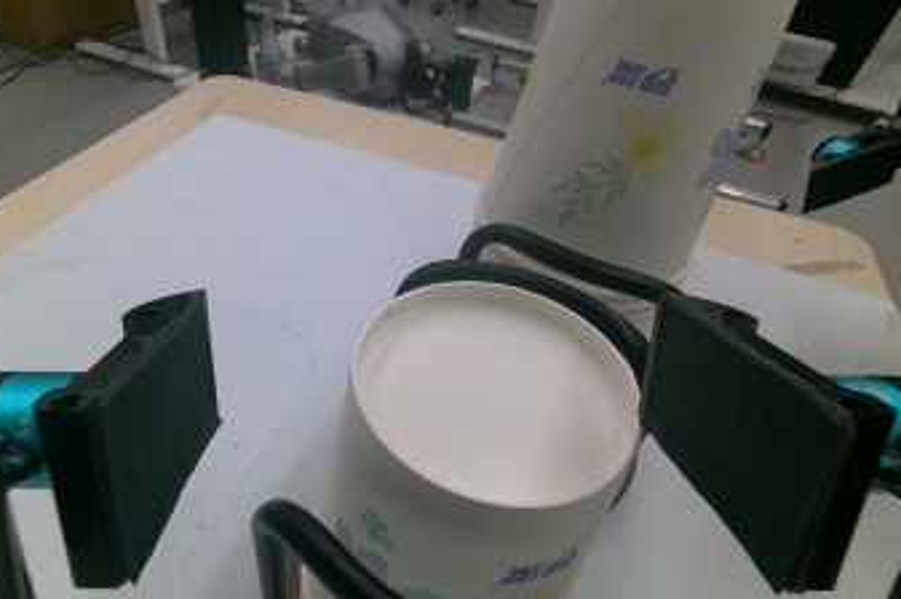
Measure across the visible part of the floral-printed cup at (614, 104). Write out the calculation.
Physical span: about 5.5 cm
Endpoints: (529, 73), (730, 147)
Apparent span = sqrt((730 - 529)^2 + (147 - 73)^2) = 214 px
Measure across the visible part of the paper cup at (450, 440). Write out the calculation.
Physical span: about 5.0 cm
Endpoints: (348, 396), (608, 508)
Apparent span = sqrt((608 - 348)^2 + (508 - 396)^2) = 283 px
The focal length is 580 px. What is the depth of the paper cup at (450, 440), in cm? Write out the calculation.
Distance = focal length * physical span / apparent span = 580 * 5.0 / 283 = 10.2 cm
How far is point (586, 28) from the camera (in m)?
0.138
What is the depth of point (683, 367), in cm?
9.3
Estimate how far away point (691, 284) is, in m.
0.364
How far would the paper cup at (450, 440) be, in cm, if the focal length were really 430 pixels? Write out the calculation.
Distance = focal length * physical span / apparent span = 430 * 5.0 / 283 = 7.6 cm
